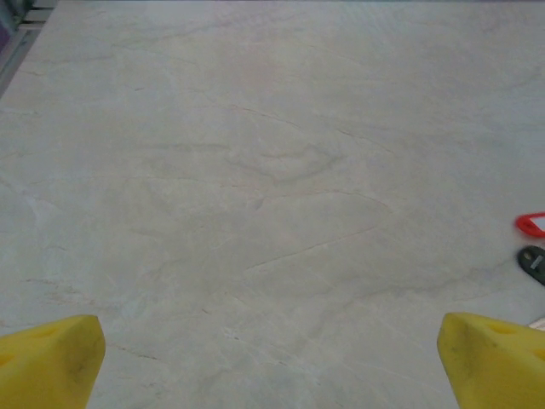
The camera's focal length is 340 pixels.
Depth comparison of the point at (203, 368) and the table near (255, 170): the farther is the table near (255, 170).
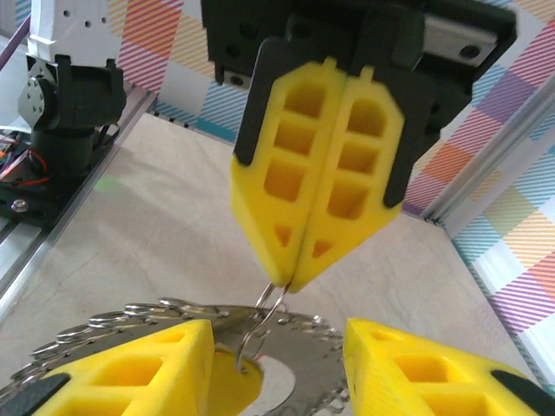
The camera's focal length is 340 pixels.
Depth comparison of the point at (401, 384) and the point at (258, 295): the farther is the point at (258, 295).
